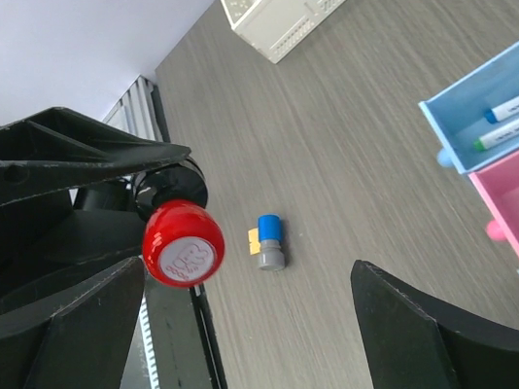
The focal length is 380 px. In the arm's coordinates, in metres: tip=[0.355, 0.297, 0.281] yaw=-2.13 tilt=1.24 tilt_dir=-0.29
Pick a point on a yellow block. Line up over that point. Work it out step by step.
Yellow block: at (253, 234)
Where the gripper would land: (428, 301)
Offset right in the image ≈ -0.201 m
Offset up in the image ≈ 0.091 m
Image right, in the arm's axes = (cos(yaw), sin(yaw)) = (cos(-2.13), sin(-2.13)) = (-0.531, -0.848)
Image up, in the arm's axes = (-sin(yaw), cos(yaw)) = (0.848, -0.531)
Move = offset right × image right + offset up × image up = -0.201 × (-0.531, -0.848) + 0.091 × (0.848, -0.531) = (0.184, 0.122) m
New position = tip + move = (0.355, 0.297) + (0.184, 0.122) = (0.539, 0.419) m
Length of the move = √(0.184² + 0.122²) = 0.221 m
Lined up already (within 0.02 m)? 0.221 ≥ 0.02, so no
